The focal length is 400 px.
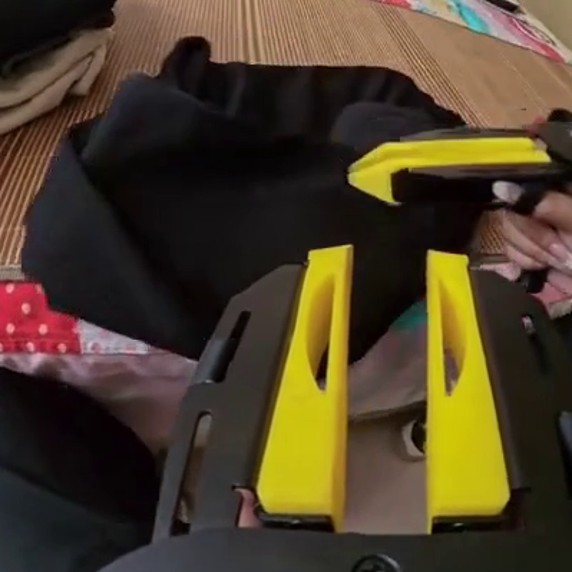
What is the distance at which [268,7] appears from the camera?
77.2 cm

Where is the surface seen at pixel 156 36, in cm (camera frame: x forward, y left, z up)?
(62.2, 24.8, 42.0)

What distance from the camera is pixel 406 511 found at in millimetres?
982

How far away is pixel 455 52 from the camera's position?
89.3 centimetres

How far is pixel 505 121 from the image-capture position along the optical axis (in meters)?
0.735

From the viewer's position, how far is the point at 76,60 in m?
0.469

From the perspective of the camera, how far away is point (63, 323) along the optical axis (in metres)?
0.366

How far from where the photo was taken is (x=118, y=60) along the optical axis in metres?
0.566

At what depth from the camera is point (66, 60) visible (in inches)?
17.89

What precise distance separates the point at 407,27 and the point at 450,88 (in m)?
0.300

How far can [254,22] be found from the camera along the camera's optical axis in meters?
0.720

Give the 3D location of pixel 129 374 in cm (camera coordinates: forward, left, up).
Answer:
(40.5, 16.2, -9.0)

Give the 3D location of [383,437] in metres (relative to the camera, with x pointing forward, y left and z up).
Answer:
(1.089, -0.261, -0.438)
